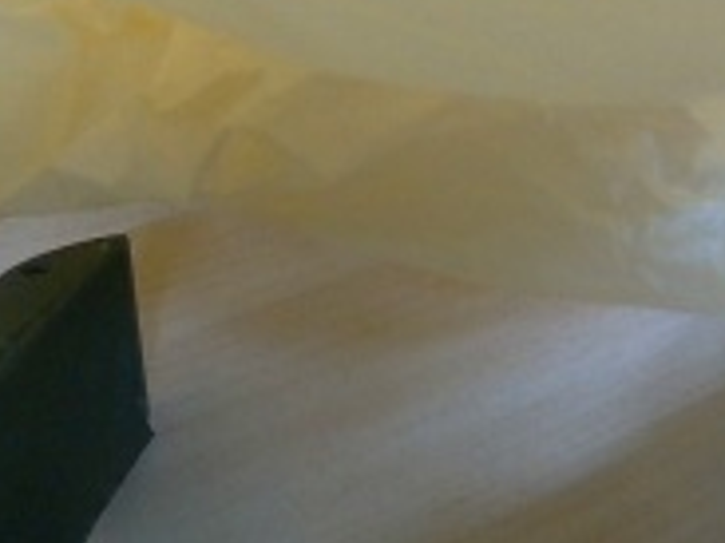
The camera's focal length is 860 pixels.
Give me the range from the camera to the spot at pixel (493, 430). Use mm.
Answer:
105 mm
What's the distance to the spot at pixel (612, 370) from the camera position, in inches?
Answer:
4.2 in
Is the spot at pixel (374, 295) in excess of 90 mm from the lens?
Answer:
yes
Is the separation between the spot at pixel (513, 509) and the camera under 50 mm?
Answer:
no
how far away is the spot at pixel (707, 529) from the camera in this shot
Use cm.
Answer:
9.9 cm
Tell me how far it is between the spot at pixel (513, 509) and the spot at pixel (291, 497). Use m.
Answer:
0.026 m
